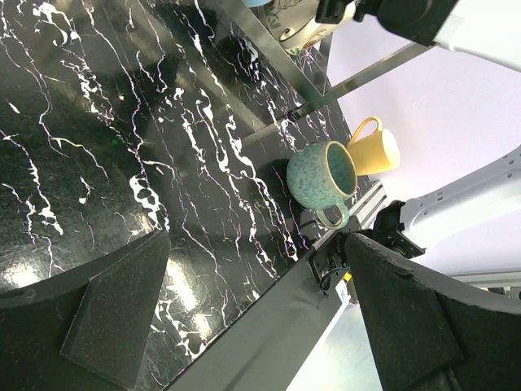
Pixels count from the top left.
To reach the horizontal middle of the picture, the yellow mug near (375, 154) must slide left.
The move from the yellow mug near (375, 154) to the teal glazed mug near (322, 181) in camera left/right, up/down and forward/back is 13.4 cm left, 6.2 cm down and 15.3 cm back.
